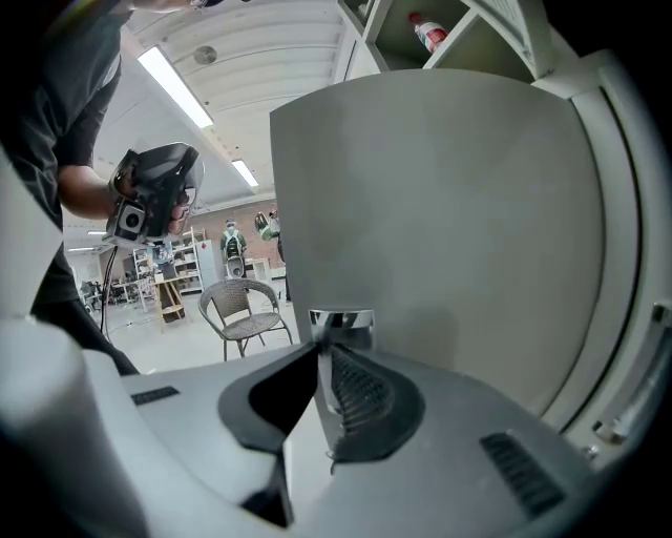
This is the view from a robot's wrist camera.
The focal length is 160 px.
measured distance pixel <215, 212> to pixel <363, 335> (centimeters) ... 528
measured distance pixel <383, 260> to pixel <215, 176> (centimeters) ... 443
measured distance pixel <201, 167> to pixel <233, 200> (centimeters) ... 509
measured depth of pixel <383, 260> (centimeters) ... 10
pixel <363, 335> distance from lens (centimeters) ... 10
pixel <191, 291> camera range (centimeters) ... 345
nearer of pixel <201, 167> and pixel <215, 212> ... pixel <201, 167>
